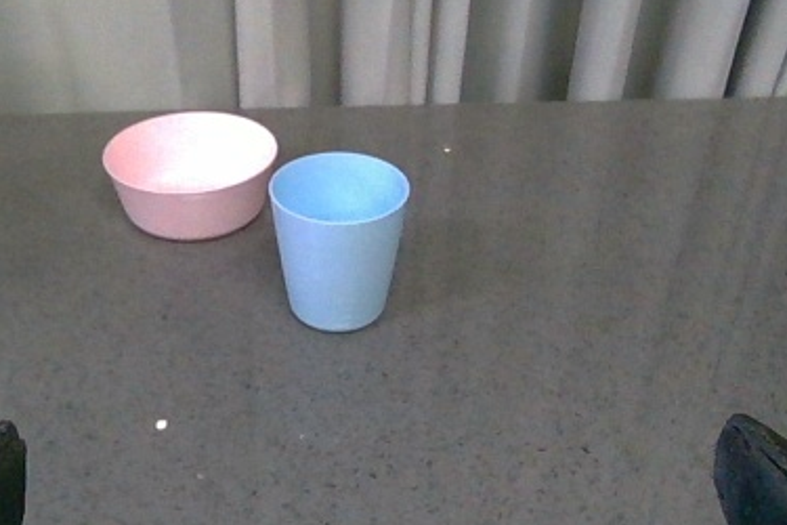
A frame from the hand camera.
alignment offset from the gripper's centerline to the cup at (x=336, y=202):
right: 1 centimeter / down: 15 centimeters
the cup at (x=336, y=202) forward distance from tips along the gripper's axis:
37 centimeters
